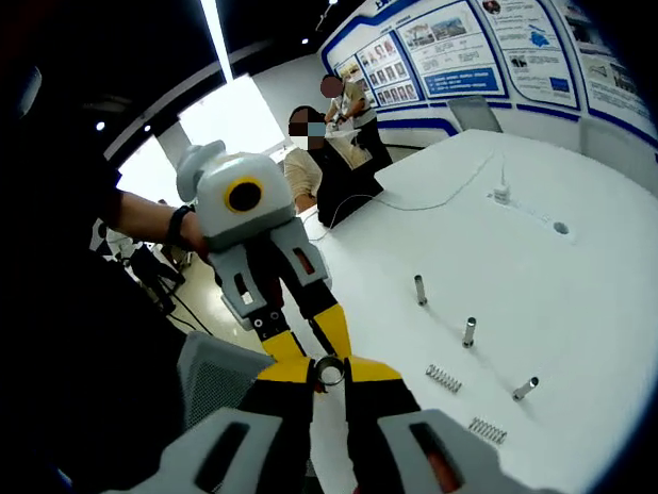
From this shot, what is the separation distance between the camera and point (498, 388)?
0.562ft

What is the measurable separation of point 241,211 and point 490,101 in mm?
2512

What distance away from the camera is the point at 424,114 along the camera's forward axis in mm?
2402

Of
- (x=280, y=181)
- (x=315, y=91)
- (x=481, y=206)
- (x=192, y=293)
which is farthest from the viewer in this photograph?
(x=315, y=91)

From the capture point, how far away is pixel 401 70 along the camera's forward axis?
84.26 inches

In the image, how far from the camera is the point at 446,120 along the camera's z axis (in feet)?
7.035

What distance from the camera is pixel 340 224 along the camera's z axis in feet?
2.108

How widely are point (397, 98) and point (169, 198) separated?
4.385 meters

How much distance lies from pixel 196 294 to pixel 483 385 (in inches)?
116.17

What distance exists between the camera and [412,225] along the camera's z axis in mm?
496

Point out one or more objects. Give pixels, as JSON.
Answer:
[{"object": "ring", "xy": [329, 371]}]

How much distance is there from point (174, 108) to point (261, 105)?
183.0cm

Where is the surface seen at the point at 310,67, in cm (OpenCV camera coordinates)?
(-38.8, -370.9, 351.6)

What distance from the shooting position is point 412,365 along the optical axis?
0.257 metres

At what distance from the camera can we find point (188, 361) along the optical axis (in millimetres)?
236

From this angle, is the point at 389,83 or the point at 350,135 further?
the point at 389,83

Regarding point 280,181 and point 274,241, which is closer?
point 280,181

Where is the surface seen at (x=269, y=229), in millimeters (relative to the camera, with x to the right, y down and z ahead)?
(-48, -14, 176)
